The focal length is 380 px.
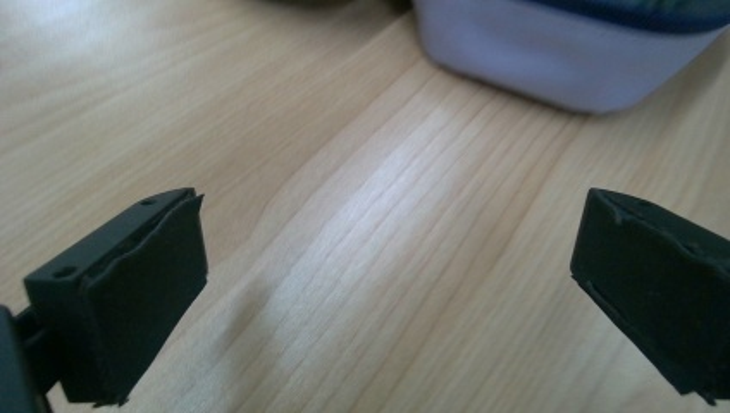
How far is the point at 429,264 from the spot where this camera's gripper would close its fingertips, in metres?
0.026

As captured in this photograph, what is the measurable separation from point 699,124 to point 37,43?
29.4 cm

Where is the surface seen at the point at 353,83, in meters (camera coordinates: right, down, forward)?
(-0.005, -0.054, 0.163)

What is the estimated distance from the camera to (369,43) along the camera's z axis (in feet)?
0.572

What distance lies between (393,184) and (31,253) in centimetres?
12.4

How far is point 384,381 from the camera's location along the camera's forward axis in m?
0.110

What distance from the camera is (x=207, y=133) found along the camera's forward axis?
0.148 meters

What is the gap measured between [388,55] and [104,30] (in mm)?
133

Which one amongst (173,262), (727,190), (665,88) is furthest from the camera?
(665,88)

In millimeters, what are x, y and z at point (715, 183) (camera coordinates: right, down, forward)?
(138, -9, 147)

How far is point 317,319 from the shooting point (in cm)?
11.7

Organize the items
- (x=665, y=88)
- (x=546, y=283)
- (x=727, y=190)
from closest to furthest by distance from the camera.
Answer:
(x=546, y=283) < (x=727, y=190) < (x=665, y=88)

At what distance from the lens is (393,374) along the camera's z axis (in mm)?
110

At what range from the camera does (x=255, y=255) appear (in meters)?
0.125

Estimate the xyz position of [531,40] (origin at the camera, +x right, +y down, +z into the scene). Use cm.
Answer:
(6.3, -6.3, 14.0)

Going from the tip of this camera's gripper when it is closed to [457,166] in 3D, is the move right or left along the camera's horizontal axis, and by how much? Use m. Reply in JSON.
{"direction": "right", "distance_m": 0.026}

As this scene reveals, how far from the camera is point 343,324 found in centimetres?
11.6

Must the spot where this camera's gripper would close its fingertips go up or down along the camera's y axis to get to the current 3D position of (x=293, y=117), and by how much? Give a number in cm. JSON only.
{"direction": "up", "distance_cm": 3.8}

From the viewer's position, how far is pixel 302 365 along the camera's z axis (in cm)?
11.1

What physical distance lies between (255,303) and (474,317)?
70mm

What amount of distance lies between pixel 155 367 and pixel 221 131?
8.7 cm

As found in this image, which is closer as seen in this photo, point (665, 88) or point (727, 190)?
point (727, 190)

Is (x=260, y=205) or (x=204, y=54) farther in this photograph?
(x=204, y=54)

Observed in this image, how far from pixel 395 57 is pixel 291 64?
4.7 cm

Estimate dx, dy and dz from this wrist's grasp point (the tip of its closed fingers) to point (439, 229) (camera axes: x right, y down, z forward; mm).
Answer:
(17, 6, 21)

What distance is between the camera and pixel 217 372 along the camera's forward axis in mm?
109

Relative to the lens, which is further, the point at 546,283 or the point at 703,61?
the point at 703,61
